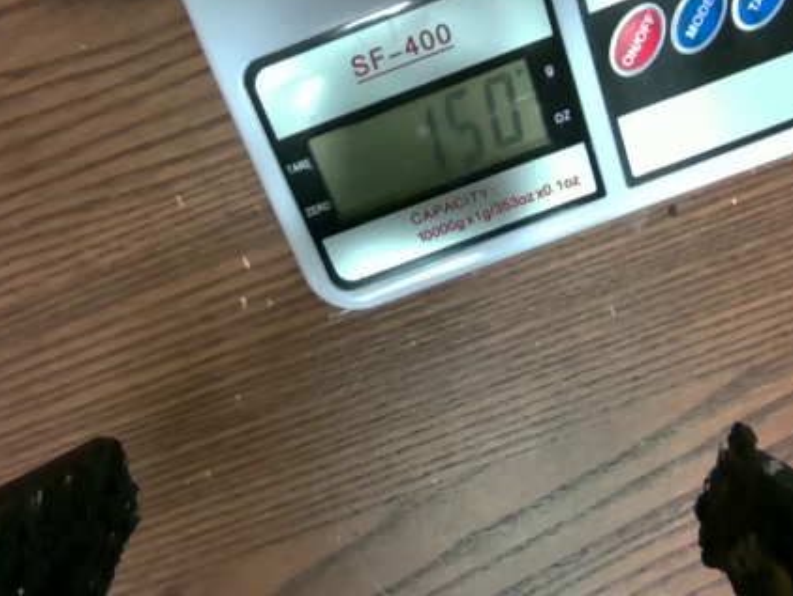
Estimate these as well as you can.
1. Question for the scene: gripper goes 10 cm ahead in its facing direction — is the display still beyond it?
nope
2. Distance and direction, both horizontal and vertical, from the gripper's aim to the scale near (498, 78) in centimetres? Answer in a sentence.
Before approaching the scale, the arm must first move 1.5 cm to the right and 4.9 cm up.
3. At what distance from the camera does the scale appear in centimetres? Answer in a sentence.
Measured from the camera, the scale is 13.5 cm away.
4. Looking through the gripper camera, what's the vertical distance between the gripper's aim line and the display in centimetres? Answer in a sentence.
In the wrist camera image, the vertical offset of the display from the gripper's pointing line is 3.4 cm up.
